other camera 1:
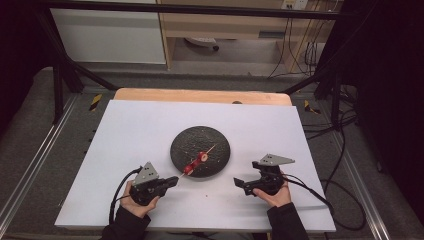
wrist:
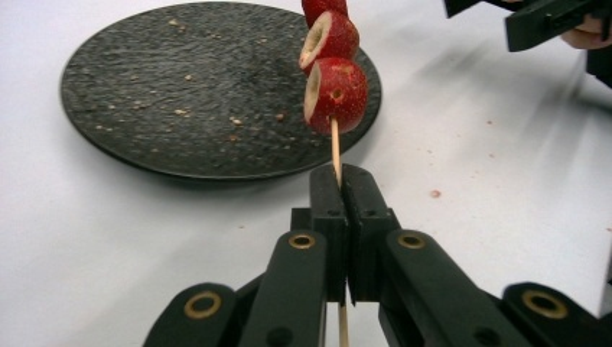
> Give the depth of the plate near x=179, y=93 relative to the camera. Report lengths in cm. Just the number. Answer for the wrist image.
21.3
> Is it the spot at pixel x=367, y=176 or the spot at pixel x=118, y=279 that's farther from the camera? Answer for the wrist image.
spot at pixel x=118, y=279
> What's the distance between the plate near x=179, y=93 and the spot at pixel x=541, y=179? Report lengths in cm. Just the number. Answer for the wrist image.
25.4
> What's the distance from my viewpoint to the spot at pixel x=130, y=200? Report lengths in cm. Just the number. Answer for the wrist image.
16.6
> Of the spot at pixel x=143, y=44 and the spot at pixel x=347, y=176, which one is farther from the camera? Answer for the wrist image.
spot at pixel x=143, y=44
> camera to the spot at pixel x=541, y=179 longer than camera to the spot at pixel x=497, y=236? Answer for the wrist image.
yep
